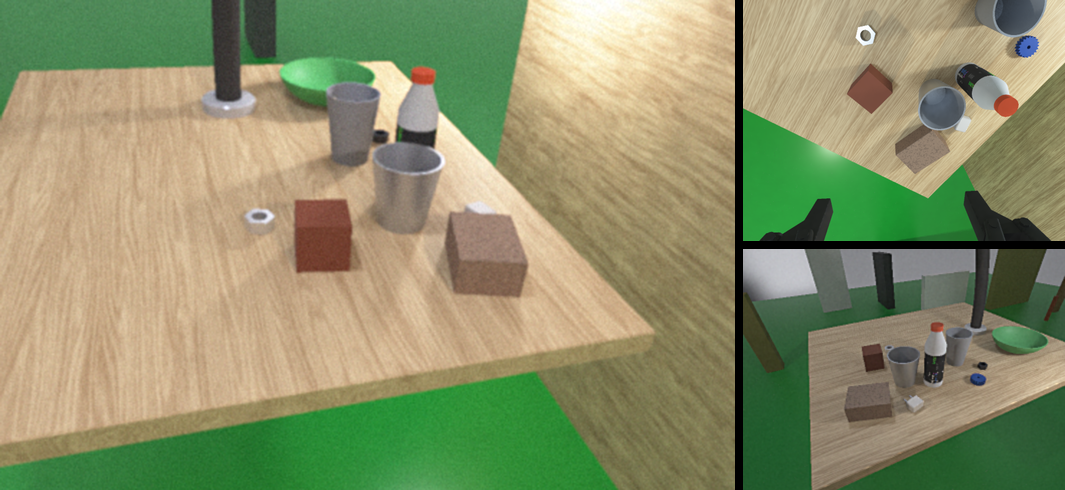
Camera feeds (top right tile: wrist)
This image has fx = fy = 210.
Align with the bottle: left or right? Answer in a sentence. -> Relative to my fingers, the bottle is on my right.
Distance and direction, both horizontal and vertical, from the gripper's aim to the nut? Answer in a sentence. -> Lining up the fingers on the nut means moving them 5.9 cm to the left and 7.1 cm up.
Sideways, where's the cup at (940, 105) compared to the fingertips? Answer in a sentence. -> Taken left-right from the claw, the cup at (940, 105) is located 10.1 cm to the right.
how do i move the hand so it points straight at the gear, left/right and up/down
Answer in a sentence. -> In the plane perpendicular to the gripper's axis, the tool must move to align with the gear by 26.7 cm to the right and 5.7 cm up.
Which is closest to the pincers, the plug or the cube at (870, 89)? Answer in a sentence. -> Weighing the plug against the cube at (870, 89), the one closer to the hand is the cube.
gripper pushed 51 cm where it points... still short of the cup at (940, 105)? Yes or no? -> No.
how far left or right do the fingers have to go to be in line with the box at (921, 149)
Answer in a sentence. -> Taken left-right from the claw, the box at (921, 149) is located 5.8 cm to the right.
